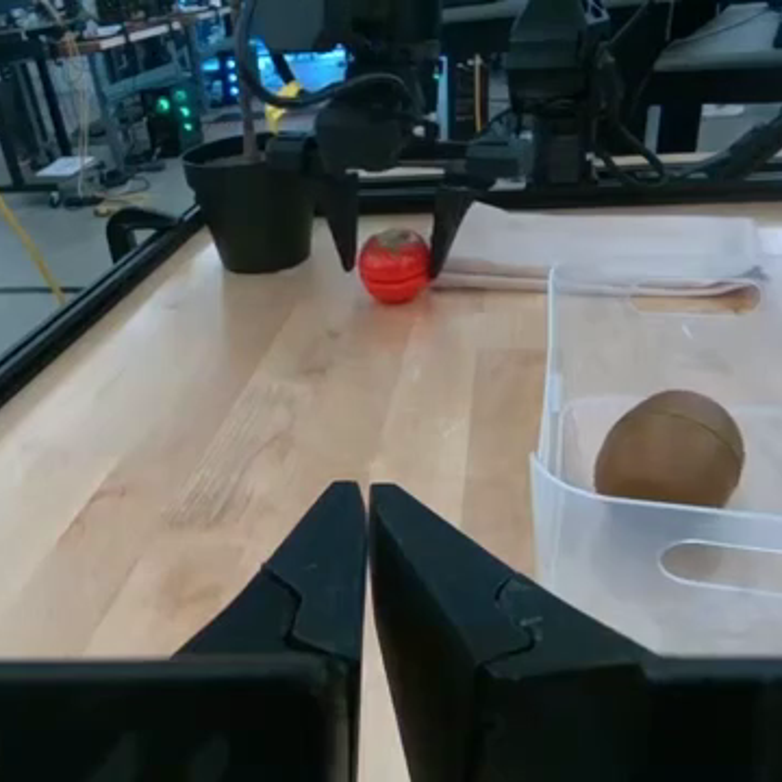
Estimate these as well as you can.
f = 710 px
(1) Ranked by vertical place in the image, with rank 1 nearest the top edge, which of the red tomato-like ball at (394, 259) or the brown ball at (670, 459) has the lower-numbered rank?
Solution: the red tomato-like ball
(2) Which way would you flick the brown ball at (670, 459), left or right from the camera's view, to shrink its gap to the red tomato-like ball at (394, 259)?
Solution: left
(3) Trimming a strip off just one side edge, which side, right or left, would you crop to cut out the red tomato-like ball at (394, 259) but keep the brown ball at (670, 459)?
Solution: left
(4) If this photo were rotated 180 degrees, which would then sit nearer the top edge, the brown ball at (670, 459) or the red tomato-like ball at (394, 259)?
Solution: the brown ball
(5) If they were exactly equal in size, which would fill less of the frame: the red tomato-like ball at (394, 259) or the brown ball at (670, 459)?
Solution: the red tomato-like ball
